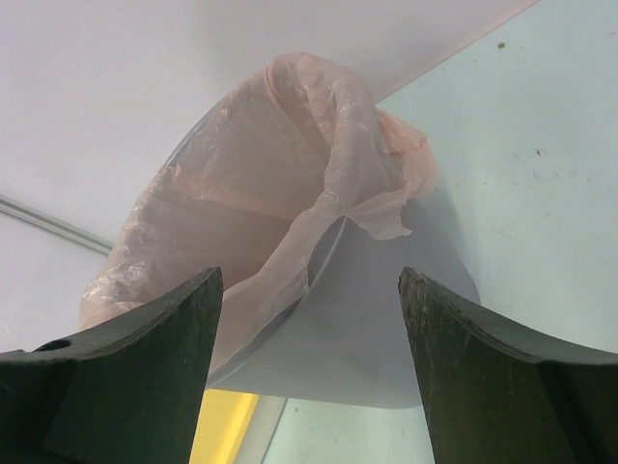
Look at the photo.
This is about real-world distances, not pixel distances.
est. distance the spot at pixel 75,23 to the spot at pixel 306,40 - 33.0 centimetres
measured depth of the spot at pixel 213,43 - 55.8 centimetres
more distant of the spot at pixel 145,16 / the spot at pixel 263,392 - the spot at pixel 145,16
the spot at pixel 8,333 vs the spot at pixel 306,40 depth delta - 23.2 centimetres
